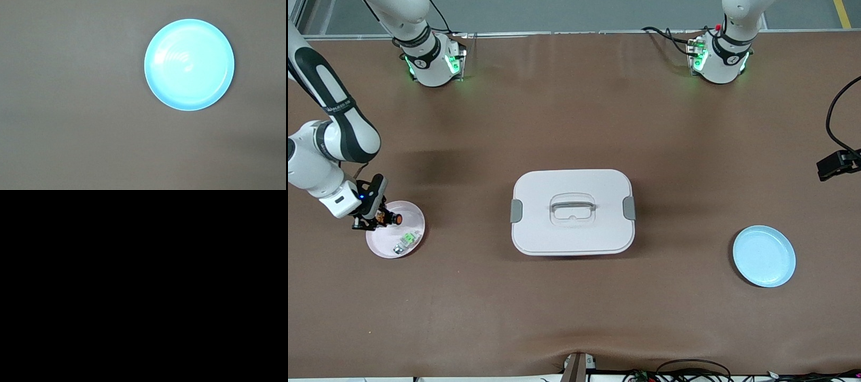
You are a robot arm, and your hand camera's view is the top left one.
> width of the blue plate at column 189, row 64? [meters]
The width of the blue plate at column 189, row 64 is 0.186 m.
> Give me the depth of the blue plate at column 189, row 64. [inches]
Along the camera's viewing axis, the blue plate at column 189, row 64 is 21.6 in out.
